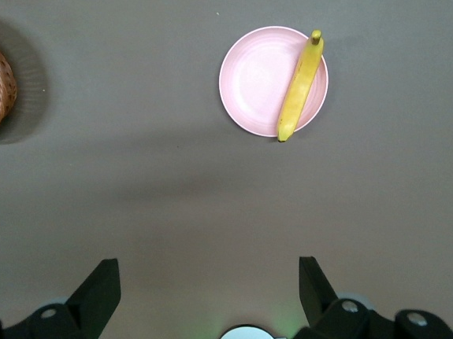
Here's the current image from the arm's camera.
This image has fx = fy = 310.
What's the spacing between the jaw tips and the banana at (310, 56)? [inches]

approx 17.1 inches

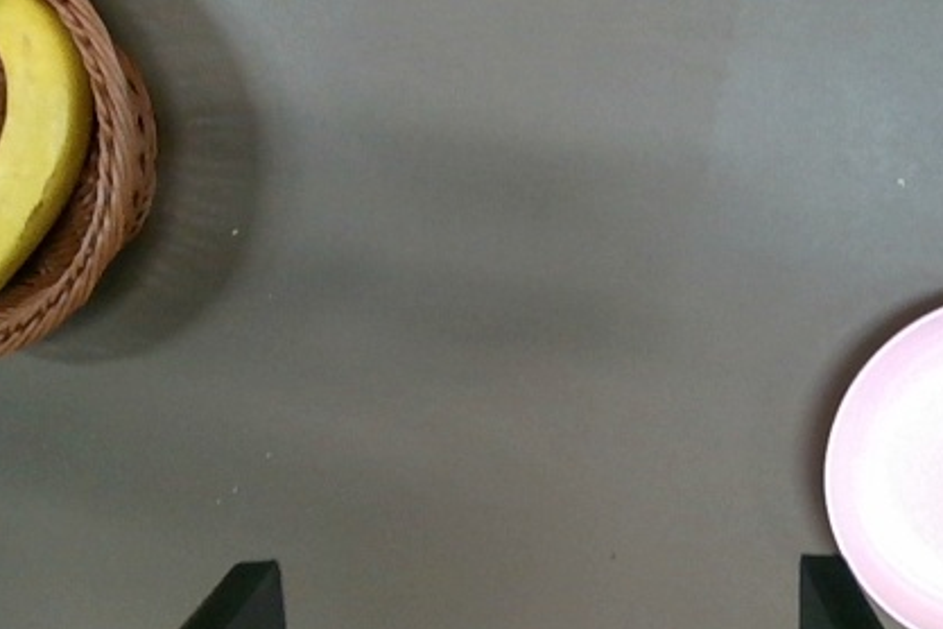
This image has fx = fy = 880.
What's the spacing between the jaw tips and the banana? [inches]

approx 17.0 inches

